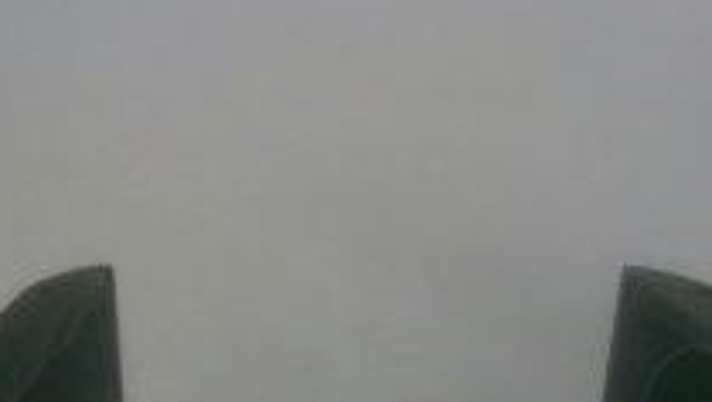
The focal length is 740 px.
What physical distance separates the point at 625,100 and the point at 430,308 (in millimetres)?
90

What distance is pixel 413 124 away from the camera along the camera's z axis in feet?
0.704

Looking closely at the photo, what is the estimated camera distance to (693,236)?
0.599 feet

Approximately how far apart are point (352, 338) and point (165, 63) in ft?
0.403

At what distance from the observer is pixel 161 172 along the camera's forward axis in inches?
8.15

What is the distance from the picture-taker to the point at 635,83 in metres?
0.221

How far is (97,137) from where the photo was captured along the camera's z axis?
0.716 feet

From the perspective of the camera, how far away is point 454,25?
0.805 ft

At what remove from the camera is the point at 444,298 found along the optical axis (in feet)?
0.569

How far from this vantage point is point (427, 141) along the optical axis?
0.687ft

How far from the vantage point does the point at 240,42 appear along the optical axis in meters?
0.246

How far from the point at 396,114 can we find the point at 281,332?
0.079m

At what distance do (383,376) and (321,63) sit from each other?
0.113 metres

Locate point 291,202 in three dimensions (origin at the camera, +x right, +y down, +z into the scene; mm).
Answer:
(-17, 1, 197)

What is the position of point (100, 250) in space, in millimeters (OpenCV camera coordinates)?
(-67, 13, 188)

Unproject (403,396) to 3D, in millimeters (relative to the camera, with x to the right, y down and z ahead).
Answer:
(10, 42, 156)

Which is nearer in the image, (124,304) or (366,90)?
(124,304)

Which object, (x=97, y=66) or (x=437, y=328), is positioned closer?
(x=437, y=328)

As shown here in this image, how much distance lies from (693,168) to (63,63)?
0.194m

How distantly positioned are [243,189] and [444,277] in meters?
0.060
